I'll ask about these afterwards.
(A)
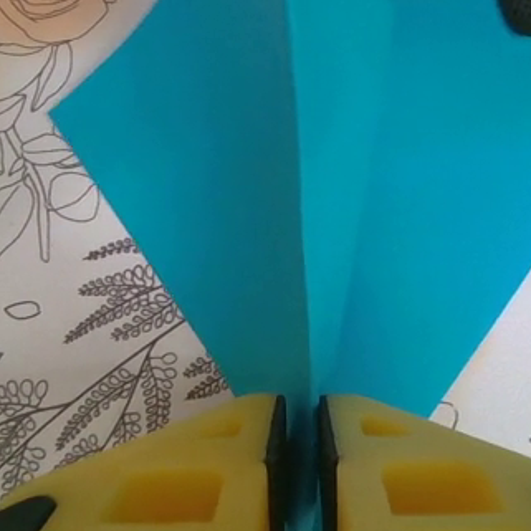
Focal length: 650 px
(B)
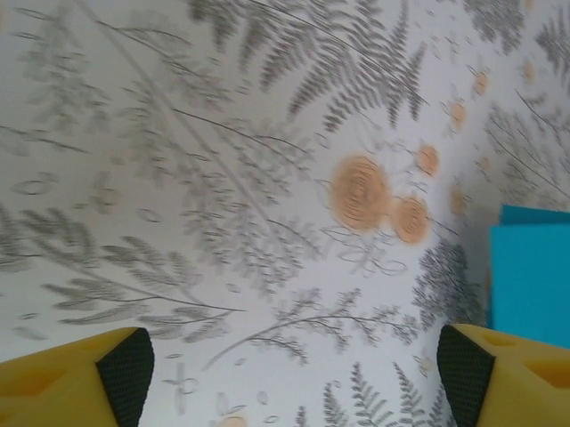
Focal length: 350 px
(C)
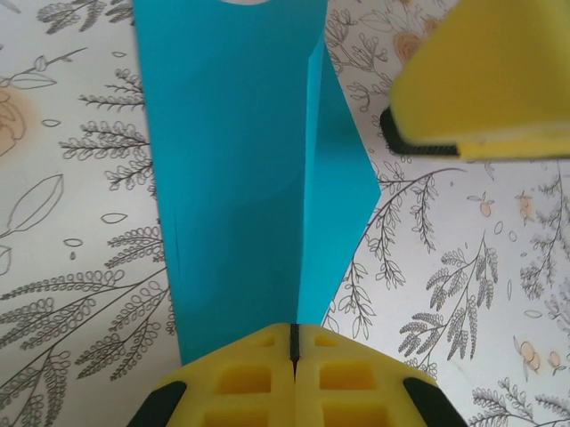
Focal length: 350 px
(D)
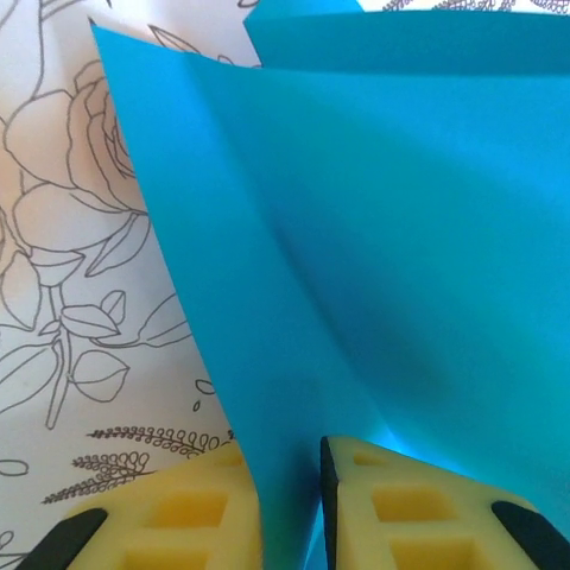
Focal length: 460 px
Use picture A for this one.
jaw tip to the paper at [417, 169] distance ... 0.05 m.
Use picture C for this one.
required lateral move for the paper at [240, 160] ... Left.
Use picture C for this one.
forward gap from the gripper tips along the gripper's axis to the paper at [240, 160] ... 0.06 m.
